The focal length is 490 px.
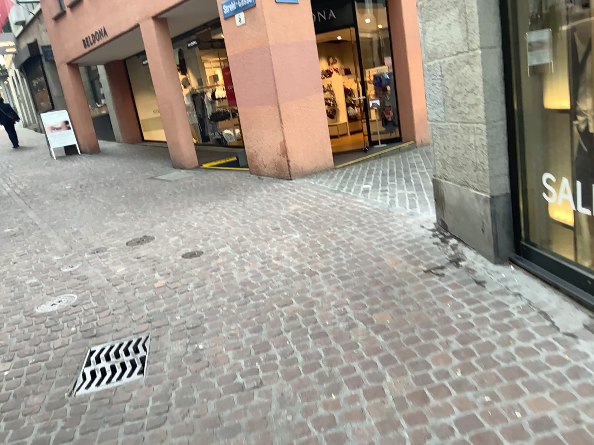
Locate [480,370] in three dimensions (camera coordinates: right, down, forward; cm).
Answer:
(84, 66, 220)

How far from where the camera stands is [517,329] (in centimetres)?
247

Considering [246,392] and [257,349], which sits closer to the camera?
[246,392]

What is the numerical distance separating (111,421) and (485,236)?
2498 millimetres

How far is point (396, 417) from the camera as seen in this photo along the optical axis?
6.60 feet

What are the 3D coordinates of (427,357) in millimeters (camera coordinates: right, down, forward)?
(651, 647, 2373)

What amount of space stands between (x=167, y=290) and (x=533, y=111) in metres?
2.76

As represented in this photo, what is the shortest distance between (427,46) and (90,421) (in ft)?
10.6

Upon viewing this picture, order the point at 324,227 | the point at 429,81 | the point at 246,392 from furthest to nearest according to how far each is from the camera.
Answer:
the point at 324,227 → the point at 429,81 → the point at 246,392

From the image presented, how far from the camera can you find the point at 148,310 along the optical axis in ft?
11.3

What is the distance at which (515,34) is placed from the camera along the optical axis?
2877 mm

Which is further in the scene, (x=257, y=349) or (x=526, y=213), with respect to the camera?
(x=526, y=213)

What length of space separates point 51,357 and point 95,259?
1.81m

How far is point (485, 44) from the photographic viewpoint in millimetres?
2898

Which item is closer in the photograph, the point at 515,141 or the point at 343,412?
the point at 343,412

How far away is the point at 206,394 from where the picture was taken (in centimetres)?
238

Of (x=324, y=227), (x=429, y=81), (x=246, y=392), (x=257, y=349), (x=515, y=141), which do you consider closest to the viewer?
(x=246, y=392)

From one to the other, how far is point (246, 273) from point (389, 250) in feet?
3.68

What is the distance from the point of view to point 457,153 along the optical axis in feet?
11.4

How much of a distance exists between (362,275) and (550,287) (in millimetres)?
1159

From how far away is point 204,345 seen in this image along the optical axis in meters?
2.85

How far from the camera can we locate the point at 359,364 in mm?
2412

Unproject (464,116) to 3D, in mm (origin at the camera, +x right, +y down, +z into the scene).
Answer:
(1142, -709, 3266)
